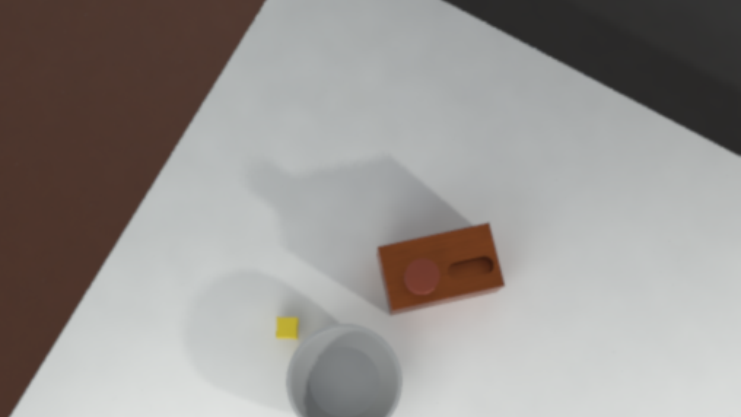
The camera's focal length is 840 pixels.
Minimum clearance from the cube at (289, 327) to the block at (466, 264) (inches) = 4
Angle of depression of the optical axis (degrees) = 77
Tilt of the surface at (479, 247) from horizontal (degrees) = 0
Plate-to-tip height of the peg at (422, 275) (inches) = 1
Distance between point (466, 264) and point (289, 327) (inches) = 9
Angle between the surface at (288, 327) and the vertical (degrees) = 89
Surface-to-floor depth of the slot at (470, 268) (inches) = 1
